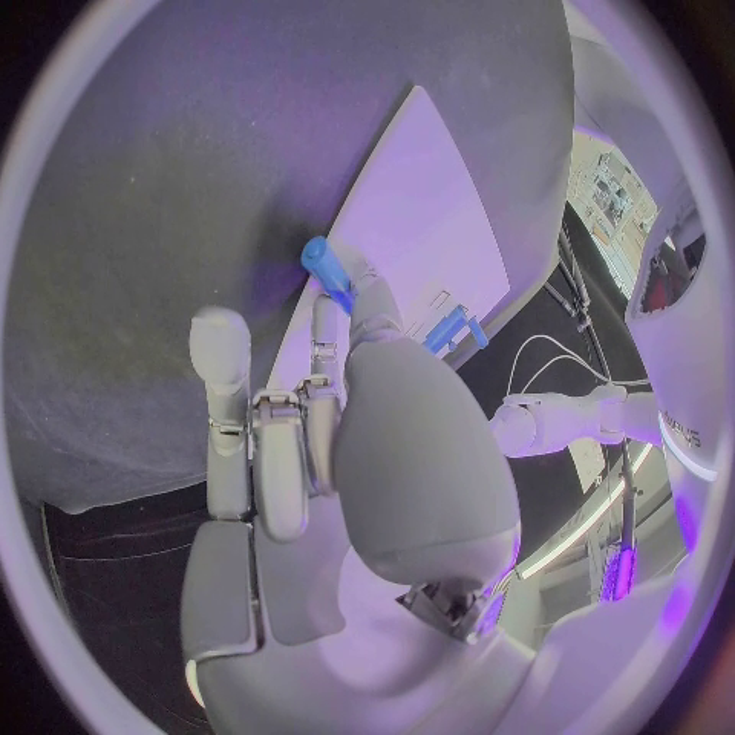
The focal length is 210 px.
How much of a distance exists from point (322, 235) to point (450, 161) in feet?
0.263

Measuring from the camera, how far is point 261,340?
0.131 metres

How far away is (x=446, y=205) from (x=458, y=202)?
0.039 feet

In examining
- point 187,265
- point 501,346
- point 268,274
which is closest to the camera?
point 187,265

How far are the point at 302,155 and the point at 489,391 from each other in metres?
0.875

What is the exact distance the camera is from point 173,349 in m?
0.093

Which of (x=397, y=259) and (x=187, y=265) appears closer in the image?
(x=187, y=265)

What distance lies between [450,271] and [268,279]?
156mm

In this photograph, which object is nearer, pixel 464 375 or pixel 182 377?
pixel 182 377

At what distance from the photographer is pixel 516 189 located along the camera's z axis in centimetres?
12.4

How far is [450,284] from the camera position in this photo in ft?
0.623

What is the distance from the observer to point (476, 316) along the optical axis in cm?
31.9

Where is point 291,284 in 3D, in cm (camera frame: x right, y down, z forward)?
(-3.9, -3.8, 11.1)

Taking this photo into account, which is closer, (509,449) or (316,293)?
(316,293)

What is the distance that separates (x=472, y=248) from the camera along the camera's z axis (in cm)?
16.2

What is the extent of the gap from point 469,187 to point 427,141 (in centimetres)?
5.2

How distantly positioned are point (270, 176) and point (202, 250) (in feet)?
0.124

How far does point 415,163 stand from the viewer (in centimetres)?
8.2

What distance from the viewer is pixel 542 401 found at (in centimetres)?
34.2

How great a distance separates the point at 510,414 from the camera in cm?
34.8

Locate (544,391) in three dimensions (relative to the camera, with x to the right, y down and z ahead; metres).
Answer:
(0.686, 0.074, 0.584)

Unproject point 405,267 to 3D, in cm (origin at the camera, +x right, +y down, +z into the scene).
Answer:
(3.3, -5.7, 14.0)

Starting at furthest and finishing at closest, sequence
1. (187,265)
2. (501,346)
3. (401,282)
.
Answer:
(501,346), (401,282), (187,265)
